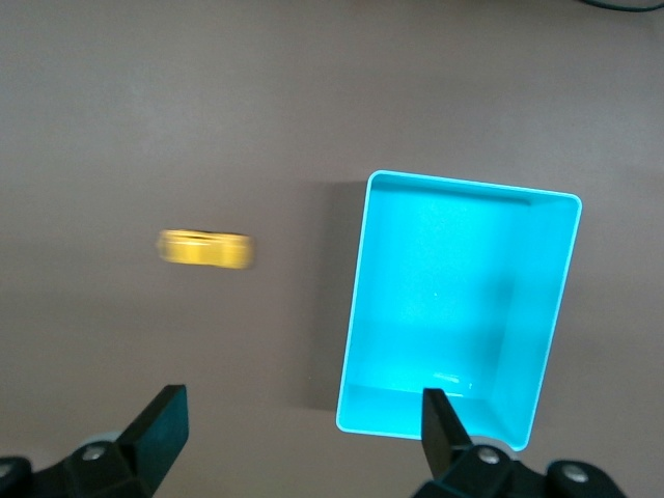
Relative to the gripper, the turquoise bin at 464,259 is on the right.
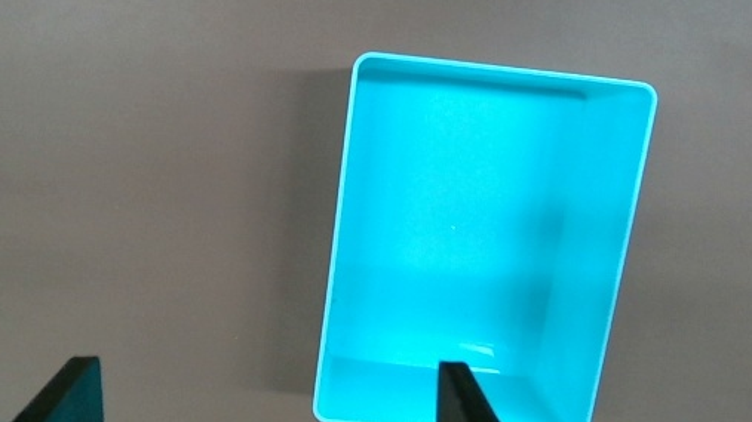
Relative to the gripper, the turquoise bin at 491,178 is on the right.
